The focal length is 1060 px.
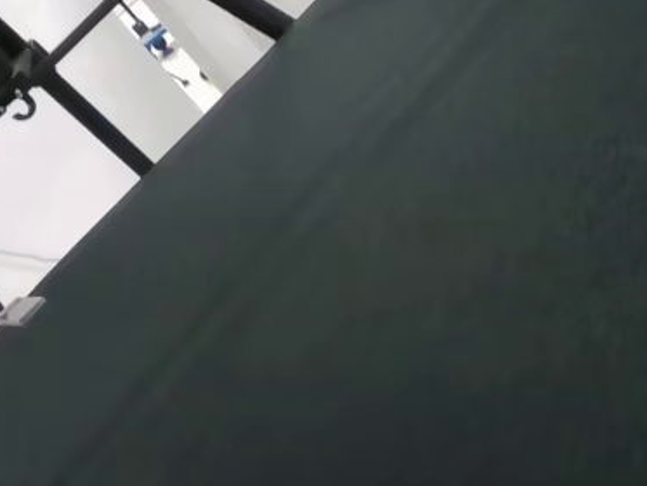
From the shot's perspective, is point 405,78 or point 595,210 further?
point 405,78

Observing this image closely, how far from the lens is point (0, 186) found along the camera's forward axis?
230.8cm

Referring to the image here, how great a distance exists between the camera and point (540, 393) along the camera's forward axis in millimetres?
218

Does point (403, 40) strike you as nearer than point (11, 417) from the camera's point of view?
No

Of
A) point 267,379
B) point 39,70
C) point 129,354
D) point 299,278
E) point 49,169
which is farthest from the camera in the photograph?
point 49,169

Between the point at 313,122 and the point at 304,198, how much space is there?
0.272 ft

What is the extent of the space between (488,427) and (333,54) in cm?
36.6

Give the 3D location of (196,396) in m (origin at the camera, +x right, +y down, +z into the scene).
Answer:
(-0.039, 0.048, 0.330)

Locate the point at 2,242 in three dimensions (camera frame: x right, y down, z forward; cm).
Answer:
(-68.3, -0.2, 228.2)

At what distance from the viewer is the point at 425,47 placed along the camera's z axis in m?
0.459

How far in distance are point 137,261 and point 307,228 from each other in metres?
0.139

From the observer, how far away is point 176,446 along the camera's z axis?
1.026 ft

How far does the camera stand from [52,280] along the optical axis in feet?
1.877

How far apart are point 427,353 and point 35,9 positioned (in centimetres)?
234.0

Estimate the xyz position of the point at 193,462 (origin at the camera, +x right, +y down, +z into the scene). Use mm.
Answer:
(-36, 61, 297)

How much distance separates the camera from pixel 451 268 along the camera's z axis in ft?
0.934

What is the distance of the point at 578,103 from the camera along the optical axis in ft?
1.031

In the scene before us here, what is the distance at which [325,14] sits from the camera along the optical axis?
2.145 ft

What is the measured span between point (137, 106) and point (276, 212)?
2.601 metres

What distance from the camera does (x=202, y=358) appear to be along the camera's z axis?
0.353 meters

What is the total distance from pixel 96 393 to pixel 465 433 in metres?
0.203

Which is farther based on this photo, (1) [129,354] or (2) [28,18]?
(2) [28,18]

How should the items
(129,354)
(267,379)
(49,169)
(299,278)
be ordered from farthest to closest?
(49,169)
(129,354)
(299,278)
(267,379)
